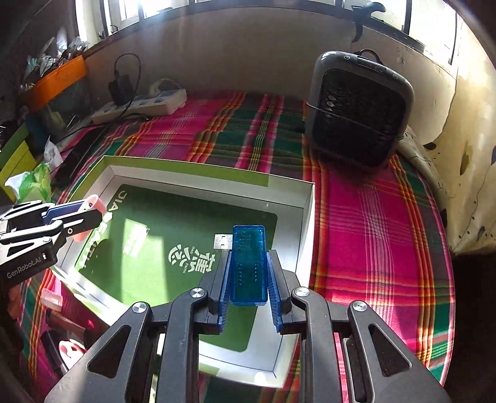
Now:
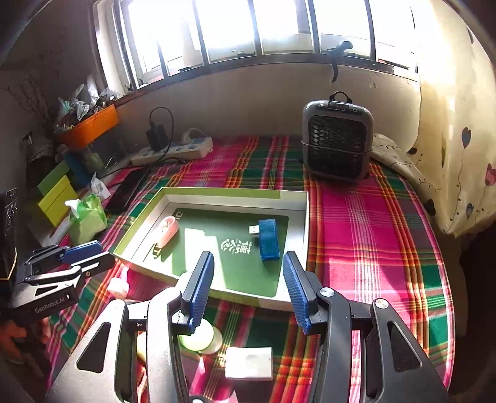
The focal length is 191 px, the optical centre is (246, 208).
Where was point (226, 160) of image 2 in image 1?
[198, 118]
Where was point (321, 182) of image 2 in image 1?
[328, 165]
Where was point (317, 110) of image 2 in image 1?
[339, 63]
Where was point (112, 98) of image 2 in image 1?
[79, 48]
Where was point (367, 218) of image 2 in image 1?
[385, 229]
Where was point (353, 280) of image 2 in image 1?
hidden
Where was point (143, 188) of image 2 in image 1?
[94, 154]
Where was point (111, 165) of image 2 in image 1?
[74, 124]
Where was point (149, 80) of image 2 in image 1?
[125, 25]
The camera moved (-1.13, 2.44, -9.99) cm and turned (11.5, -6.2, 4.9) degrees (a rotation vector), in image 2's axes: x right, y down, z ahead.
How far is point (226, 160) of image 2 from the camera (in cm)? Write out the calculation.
Same point in image 1: (198, 118)
Lens distortion: too large to triangulate
Depth ~ 41.1 cm
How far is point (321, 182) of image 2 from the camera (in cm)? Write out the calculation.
Same point in image 1: (328, 165)
Lens distortion: too large to triangulate
Depth ~ 30.7 cm
